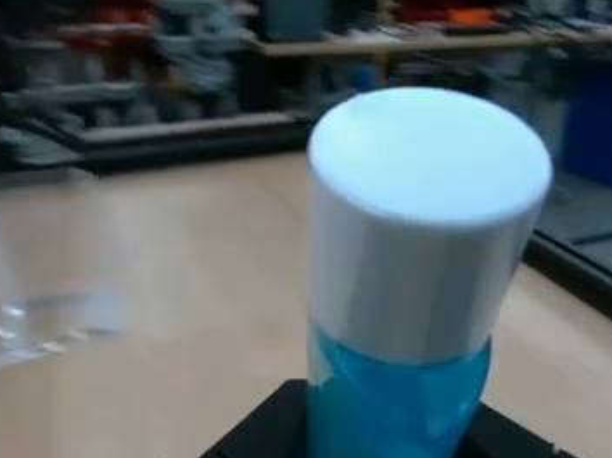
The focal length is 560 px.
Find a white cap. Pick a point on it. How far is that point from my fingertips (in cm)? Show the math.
Where the fingertips would meet: pixel (363, 401), depth ≈ 10.9 cm
White cap: pixel (431, 165), depth ≈ 5.5 cm
Ahead = object depth − fingertip depth = 5.5 − 10.9 = -5.4 cm
Right of the fingertips ≈ 0.2 cm
Down from the fingertips ≈ -3.2 cm
Total distance = √(ahead² + right² + down²) = √((-5.4)² + 0.2² + (-3.2)²) = 6.3 cm
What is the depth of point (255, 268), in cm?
40.0
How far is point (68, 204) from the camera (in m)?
0.511
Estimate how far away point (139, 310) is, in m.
0.351
